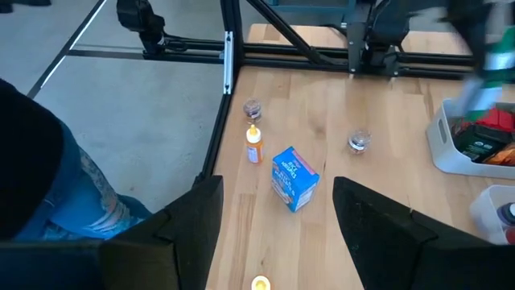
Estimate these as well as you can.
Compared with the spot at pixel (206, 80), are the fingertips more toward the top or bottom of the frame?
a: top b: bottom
b: bottom

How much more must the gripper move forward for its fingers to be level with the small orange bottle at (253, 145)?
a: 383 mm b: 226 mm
a: 383 mm

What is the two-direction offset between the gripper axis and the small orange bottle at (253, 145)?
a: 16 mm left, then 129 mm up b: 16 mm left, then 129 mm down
b: 16 mm left, then 129 mm down

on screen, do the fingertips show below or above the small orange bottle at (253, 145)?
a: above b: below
b: below

